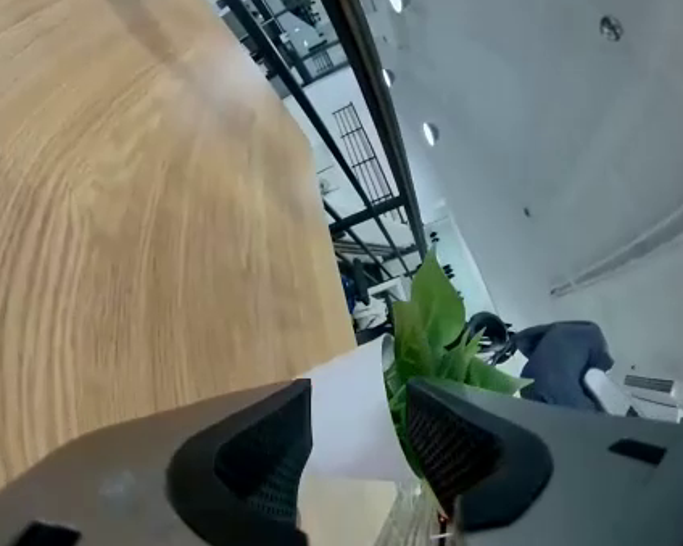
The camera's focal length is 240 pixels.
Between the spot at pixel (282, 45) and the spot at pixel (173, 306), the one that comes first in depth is the spot at pixel (173, 306).
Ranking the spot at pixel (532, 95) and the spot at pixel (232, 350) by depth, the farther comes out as the spot at pixel (532, 95).
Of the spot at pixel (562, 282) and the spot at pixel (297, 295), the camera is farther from the spot at pixel (562, 282).
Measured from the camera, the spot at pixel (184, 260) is 14.7 cm away.
